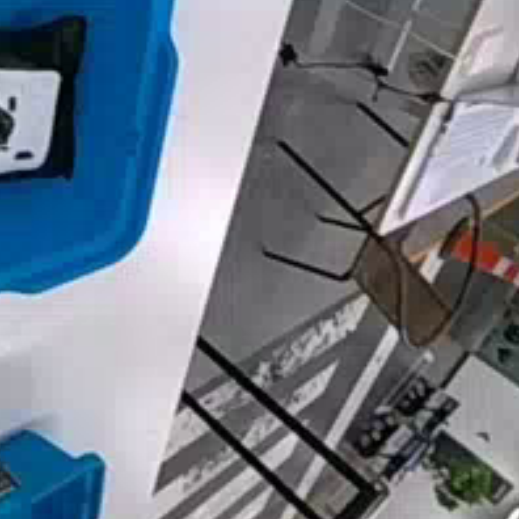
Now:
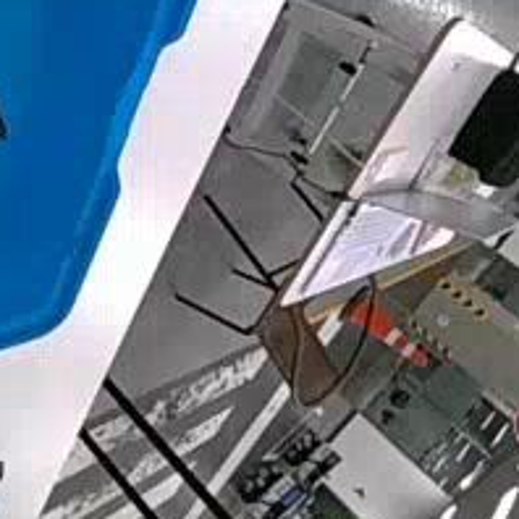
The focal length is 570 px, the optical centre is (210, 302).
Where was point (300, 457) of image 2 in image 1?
[414, 406]
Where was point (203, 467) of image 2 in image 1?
[316, 425]
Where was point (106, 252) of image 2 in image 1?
[178, 176]
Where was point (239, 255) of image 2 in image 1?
[324, 199]
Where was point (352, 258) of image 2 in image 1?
[452, 172]
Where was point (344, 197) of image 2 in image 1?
[436, 99]
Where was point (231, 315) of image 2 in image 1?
[325, 264]
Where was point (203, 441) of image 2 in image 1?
[312, 399]
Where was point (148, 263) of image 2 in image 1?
[227, 186]
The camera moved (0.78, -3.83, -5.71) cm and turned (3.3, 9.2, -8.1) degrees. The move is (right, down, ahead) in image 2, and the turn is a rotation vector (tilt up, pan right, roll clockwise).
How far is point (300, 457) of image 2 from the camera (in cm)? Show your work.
Same point in image 1: (414, 406)
Lens distortion: small
With the camera's turn undone = (414, 406) rotated by (-3.3, -9.2, 8.1) degrees = (300, 456)
Parallax in y = 456 - 457 = -1 px, too small to triangulate
Estimated depth ≈ 902.5 cm
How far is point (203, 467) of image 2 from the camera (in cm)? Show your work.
Same point in image 1: (316, 425)
Lens distortion: small
With the camera's turn undone = (316, 425) rotated by (-3.3, -9.2, 8.1) degrees = (204, 465)
Parallax in y = 465 - 467 = -2 px, too small to triangulate
Estimated depth ≈ 542.3 cm
